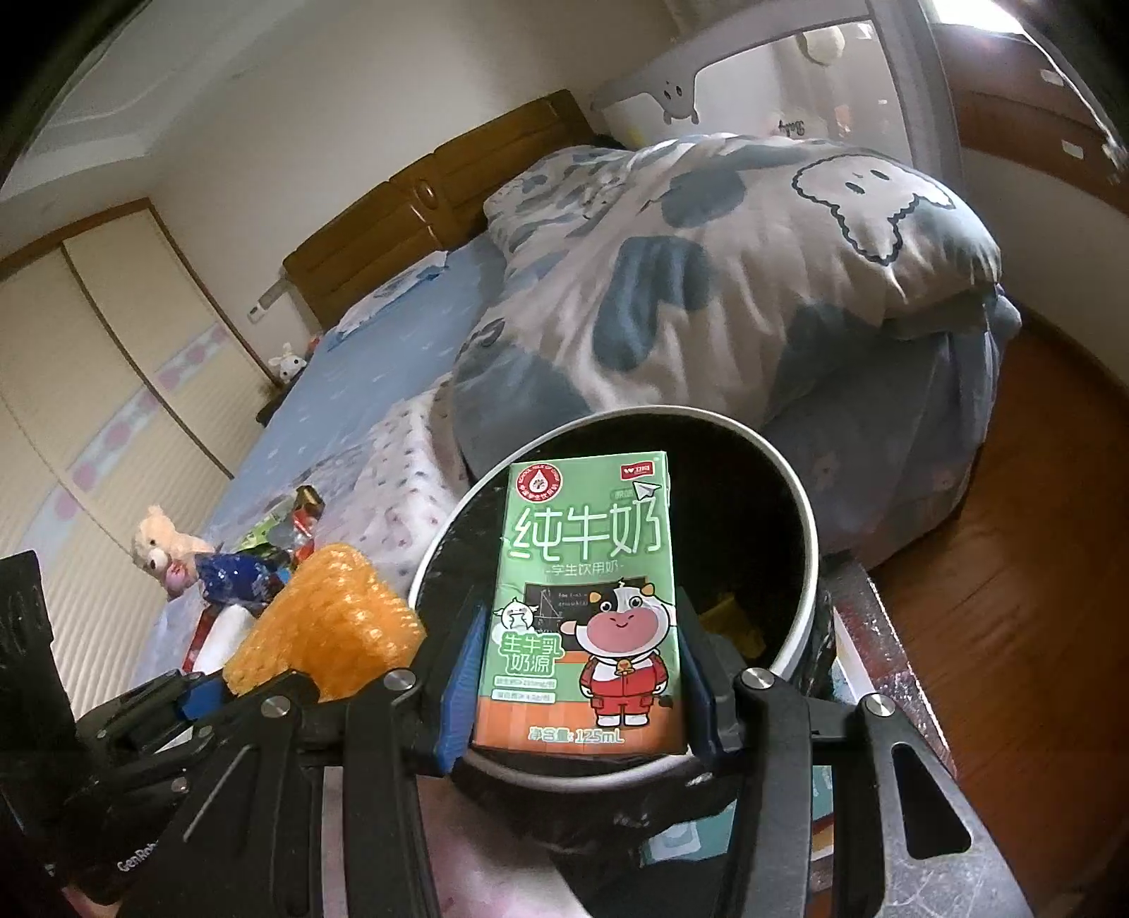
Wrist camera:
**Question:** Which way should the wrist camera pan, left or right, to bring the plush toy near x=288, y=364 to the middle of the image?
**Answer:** Left

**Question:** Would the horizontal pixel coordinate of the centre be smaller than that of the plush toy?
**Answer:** No

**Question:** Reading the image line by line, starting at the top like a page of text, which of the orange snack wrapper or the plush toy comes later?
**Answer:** The orange snack wrapper

